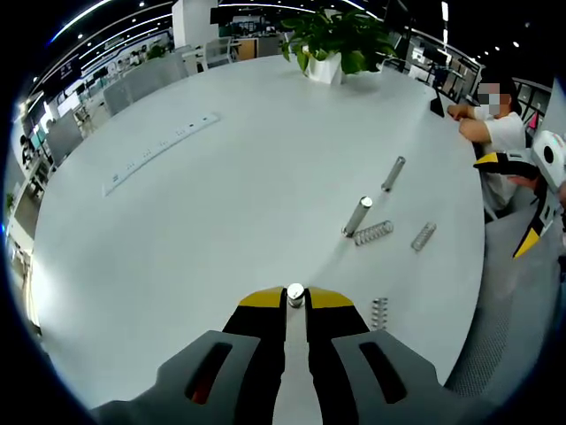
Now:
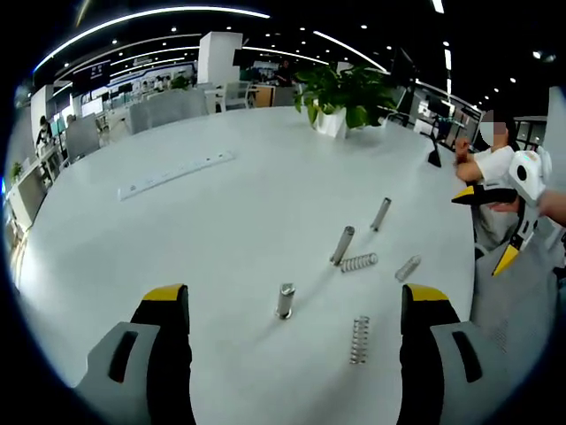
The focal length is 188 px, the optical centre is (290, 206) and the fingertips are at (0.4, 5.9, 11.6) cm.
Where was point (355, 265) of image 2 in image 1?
[370, 235]
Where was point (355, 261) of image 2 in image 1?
[370, 232]
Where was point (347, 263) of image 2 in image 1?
[361, 235]
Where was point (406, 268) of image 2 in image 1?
[422, 236]
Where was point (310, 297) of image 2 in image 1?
[326, 275]
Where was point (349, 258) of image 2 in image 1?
[363, 228]
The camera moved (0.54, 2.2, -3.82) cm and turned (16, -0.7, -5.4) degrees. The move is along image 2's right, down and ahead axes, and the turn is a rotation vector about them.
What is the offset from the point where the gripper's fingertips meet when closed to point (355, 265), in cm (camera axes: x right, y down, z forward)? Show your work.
In image 1: (370, 235)
Lens distortion: small
With the camera's turn undone = (370, 235) rotated by (-16, 0.7, 5.4) degrees = (374, 302)
Shift in y = 302 - 265 = 37 px
Pixels from centre = 302 - 206 = 96 px
Depth = (focal length * move down - pixels from centre * move ahead) / shift = (188 * 2.2 - 96 * (-3.82)) / 37 = (413.6 - (-366.72)) / 37 = 780.32 / 37 = 21.1 cm
Right of the camera ~ 8.0 cm
Down from the camera ~ 7.1 cm
Offset = (right, down, depth) - fingertips = (8.0, 7.1, 21.1) - (0.4, 5.9, 11.6) = (7.6, 1.2, 9.5) cm
Between the fingers? no
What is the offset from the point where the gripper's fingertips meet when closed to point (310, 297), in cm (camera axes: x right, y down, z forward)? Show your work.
In image 1: (326, 275)
Lens distortion: small
With the camera's turn undone = (326, 275) rotated by (-16, 0.7, 5.4) degrees = (324, 348)
Shift in y = 348 - 297 = 51 px
Pixels from centre = 348 - 206 = 142 px
Depth = (focal length * move down - pixels from centre * move ahead) / shift = (188 * 2.2 - 142 * (-3.82)) / 51 = (413.6 - (-542.44)) / 51 = 956.04 / 51 = 18.7 cm
Right of the camera ~ 2.2 cm
Down from the camera ~ 9.8 cm
Offset = (right, down, depth) - fingertips = (2.2, 9.8, 18.7) - (0.4, 5.9, 11.6) = (1.8, 3.9, 7.1) cm
Between the fingers? no
